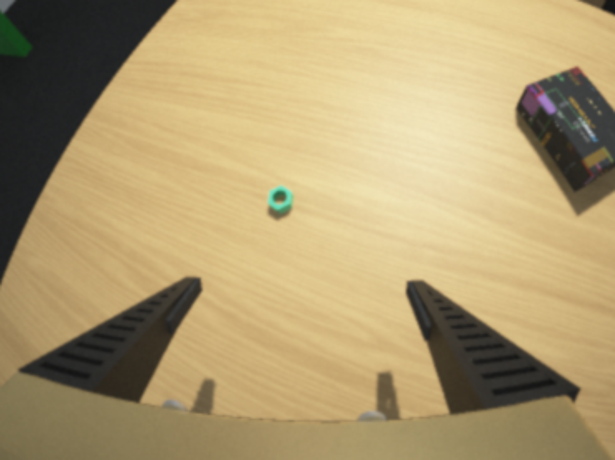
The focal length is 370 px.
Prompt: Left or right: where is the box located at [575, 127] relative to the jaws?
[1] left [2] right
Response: 2

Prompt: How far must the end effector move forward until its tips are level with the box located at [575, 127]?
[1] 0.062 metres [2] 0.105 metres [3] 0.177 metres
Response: 1

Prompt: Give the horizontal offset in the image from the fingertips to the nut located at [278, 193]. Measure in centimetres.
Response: Left: 1.9 centimetres

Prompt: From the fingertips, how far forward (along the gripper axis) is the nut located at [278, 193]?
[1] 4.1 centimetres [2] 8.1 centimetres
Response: 2

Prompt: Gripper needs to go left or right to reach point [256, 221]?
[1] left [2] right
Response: 1

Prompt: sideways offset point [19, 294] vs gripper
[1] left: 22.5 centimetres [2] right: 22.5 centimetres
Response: 1

